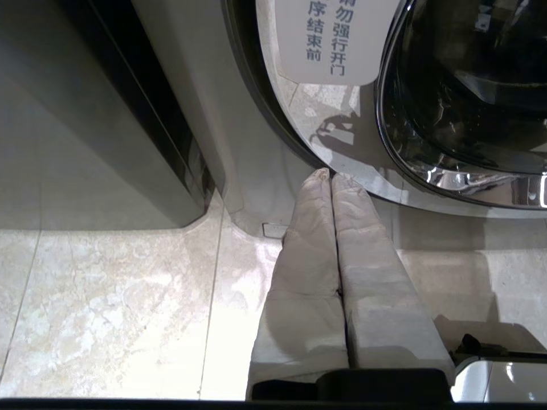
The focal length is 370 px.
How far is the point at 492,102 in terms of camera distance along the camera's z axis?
0.810 feet

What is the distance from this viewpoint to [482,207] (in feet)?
1.175

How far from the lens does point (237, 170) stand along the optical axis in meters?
0.376

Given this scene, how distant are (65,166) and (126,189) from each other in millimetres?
89

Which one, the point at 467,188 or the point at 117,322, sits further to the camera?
the point at 117,322

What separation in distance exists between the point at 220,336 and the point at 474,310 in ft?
1.576

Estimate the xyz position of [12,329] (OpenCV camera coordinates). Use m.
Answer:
(-0.459, 0.221, 0.681)

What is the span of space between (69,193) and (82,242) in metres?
0.262

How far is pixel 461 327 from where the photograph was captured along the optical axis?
0.675 metres

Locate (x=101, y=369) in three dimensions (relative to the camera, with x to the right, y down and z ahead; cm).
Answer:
(-30.0, 28.7, 66.3)

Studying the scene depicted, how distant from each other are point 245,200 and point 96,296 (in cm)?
39.6

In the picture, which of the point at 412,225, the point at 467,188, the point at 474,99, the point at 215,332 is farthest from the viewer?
the point at 215,332

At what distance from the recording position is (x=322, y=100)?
219mm

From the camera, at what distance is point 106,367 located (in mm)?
663

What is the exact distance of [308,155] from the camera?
311mm

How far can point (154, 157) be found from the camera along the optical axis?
44.3 centimetres

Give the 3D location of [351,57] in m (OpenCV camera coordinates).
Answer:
(0.038, -0.072, 0.181)

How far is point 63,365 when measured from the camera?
66.5cm

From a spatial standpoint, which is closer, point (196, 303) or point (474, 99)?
point (474, 99)

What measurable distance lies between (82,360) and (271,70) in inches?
26.18

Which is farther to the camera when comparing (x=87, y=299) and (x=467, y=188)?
(x=87, y=299)

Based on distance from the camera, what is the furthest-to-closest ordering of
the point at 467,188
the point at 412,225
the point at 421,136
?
the point at 412,225, the point at 467,188, the point at 421,136

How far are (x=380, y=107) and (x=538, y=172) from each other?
21.7cm
